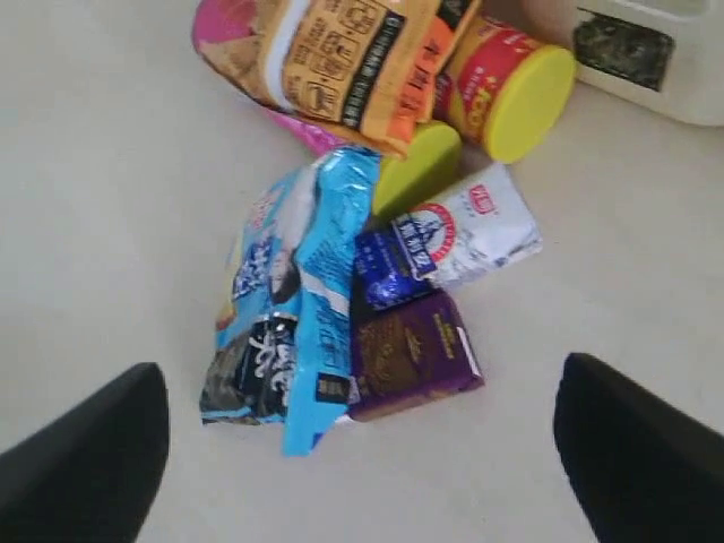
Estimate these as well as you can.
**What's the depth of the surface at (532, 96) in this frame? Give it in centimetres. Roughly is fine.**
31 cm

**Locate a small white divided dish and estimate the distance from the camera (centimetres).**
not visible

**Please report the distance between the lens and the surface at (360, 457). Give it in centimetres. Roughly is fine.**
32 cm

